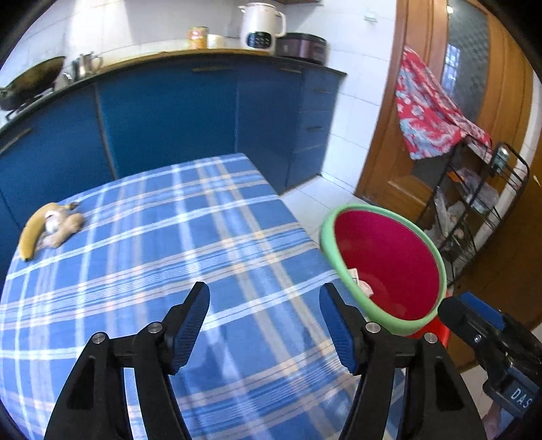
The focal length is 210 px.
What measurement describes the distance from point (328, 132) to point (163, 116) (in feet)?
3.488

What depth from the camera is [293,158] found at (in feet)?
3.667

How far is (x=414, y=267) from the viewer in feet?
1.118

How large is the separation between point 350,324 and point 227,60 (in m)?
0.764

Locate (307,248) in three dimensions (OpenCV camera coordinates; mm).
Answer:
(50, 21, 250)

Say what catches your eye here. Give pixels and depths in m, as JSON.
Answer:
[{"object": "basin", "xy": [383, 261], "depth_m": 0.410}, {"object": "tablecloth", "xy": [163, 257], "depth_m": 0.223}]

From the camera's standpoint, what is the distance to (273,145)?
0.940 m

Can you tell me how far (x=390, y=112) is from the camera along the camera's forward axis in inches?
34.58

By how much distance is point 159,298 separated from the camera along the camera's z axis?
0.186 meters

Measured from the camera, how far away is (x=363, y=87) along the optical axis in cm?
91.3

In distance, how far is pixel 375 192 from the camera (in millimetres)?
1232

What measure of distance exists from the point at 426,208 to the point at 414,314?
0.983 metres

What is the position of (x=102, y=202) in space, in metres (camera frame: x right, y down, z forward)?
(-0.292, -0.052, 0.286)

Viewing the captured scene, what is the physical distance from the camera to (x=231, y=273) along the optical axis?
217 millimetres

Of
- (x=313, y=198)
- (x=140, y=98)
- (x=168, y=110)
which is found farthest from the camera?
(x=313, y=198)

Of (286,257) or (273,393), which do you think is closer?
(273,393)

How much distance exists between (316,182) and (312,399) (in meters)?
1.404

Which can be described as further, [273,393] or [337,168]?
[337,168]
